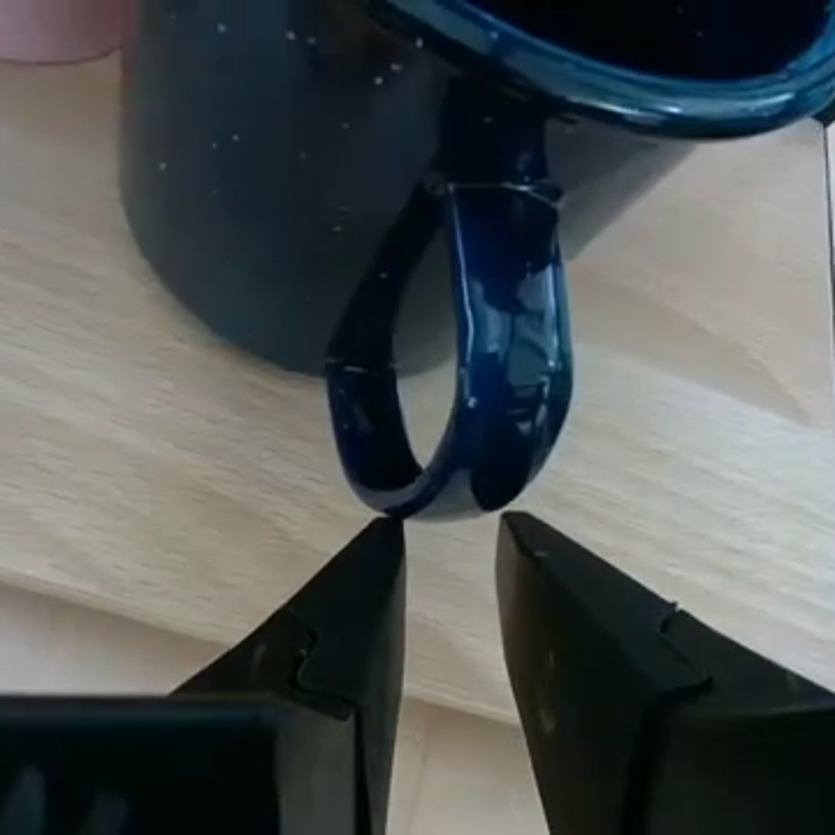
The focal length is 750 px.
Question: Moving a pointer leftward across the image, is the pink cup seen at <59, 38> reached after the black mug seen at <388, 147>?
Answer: Yes.

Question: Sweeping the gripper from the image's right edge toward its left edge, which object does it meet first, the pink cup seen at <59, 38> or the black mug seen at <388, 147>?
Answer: The black mug.

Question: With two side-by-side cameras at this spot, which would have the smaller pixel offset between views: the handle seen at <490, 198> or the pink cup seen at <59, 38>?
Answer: The pink cup.

